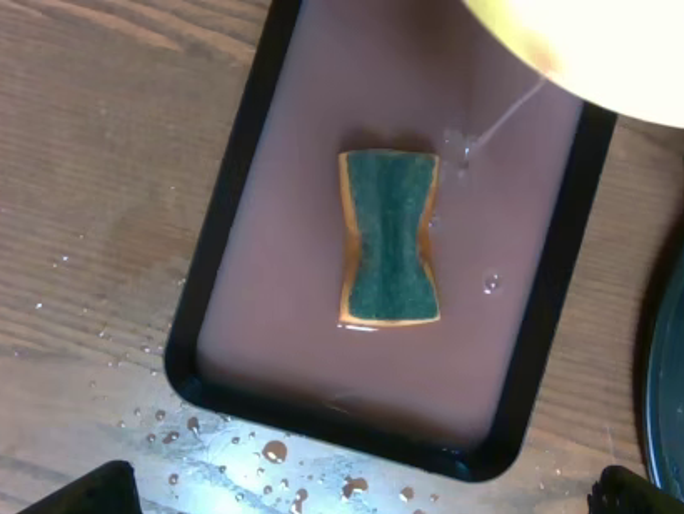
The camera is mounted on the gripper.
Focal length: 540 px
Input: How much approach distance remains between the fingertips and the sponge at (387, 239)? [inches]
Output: 7.8 in
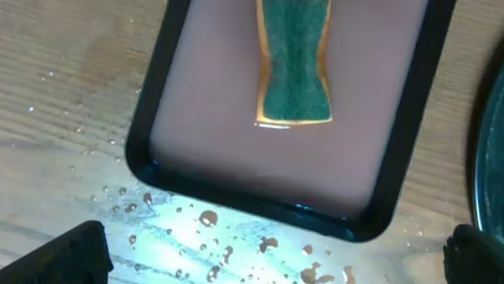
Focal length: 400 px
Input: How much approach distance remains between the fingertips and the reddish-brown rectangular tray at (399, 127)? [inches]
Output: 7.9 in
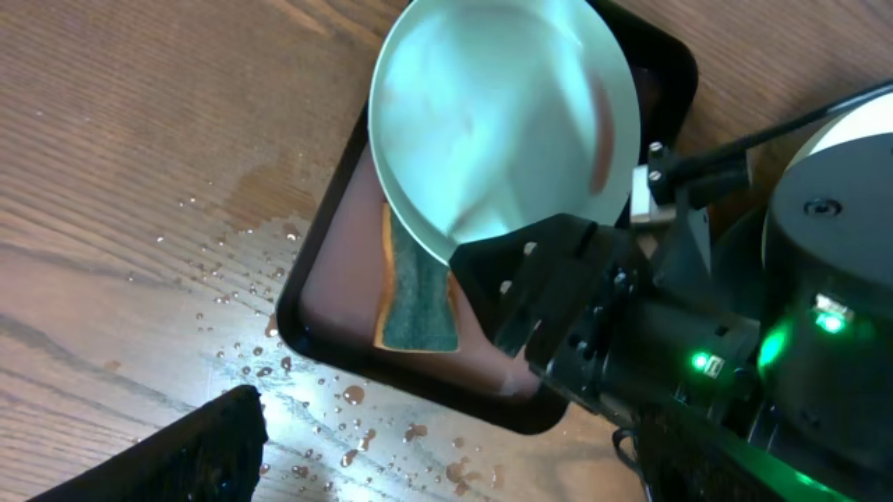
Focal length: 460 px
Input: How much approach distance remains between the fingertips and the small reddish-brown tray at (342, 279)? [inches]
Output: 7.2 in
